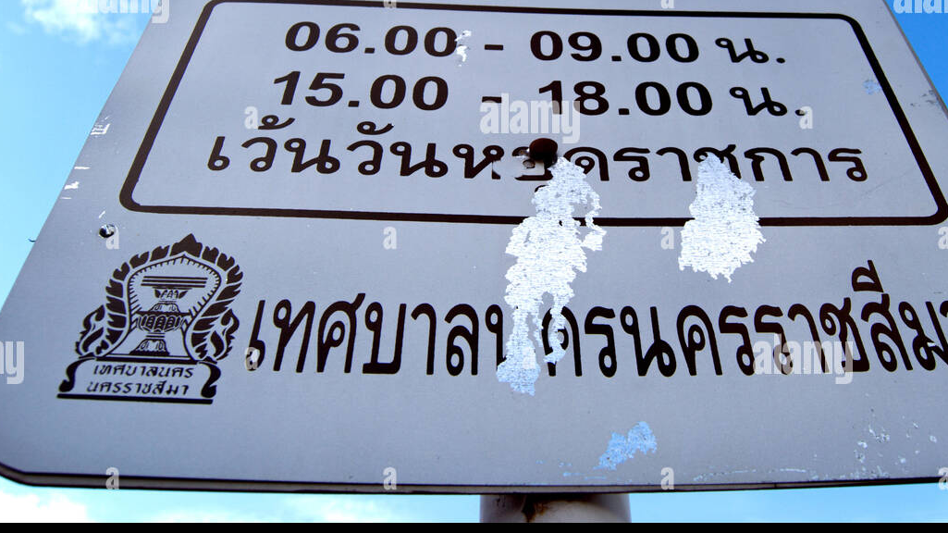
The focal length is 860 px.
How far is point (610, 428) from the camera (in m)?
0.47
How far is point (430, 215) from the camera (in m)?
0.54
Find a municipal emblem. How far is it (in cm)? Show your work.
Pixel: (160, 327)
Edge pixels: (61, 397), (229, 257)
Size in pixels = √((229 − 61)² + (397 − 257)²) = 219 px
Real size ≈ 12.5 cm
Distance from the camera = focal length × real size ÷ size in pixels = 860 × 12.5 ÷ 219 = 49.1 cm
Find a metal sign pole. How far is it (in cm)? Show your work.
Pixel: (555, 507)
Edge pixels: (480, 509), (629, 506)
Size in pixels = √((629 − 480)² + (509 − 506)²) = 149 px
Real size ≈ 8.3 cm
Distance from the camera = focal length × real size ÷ size in pixels = 860 × 8.3 ÷ 149 = 47.9 cm
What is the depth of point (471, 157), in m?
0.58
